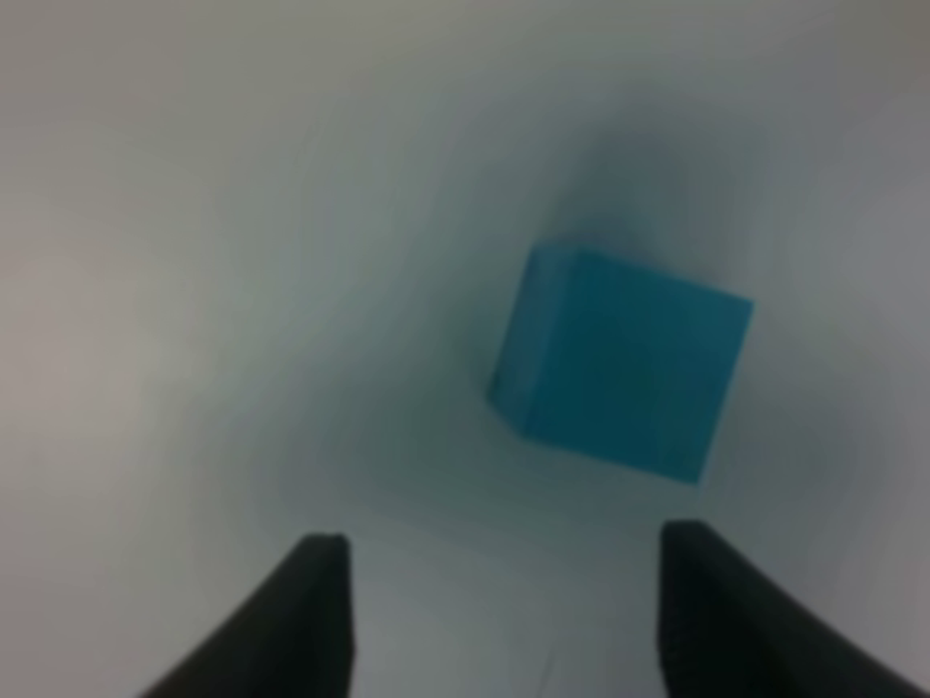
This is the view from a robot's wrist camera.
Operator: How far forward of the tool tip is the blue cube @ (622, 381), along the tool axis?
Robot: 61 millimetres.
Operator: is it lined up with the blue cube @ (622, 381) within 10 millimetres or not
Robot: nope
